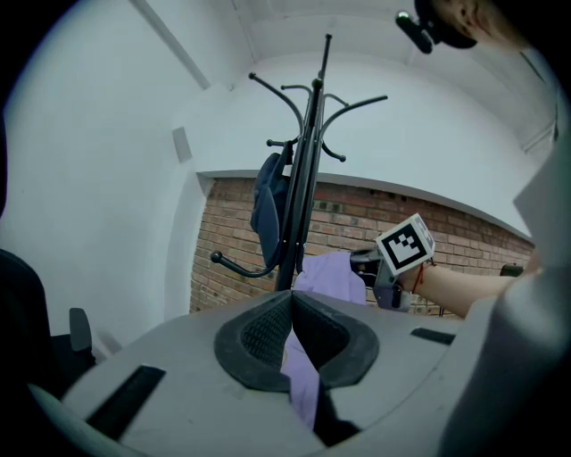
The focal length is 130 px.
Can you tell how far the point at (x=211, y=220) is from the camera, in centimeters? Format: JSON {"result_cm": 82.8}
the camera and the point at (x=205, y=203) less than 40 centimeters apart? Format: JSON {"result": false}
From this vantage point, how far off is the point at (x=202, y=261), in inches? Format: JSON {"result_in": 31.1}
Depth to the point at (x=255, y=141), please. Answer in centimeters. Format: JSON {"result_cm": 64.6}
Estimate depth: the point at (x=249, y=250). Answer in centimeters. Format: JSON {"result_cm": 72.6}
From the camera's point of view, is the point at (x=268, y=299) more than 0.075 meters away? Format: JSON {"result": true}
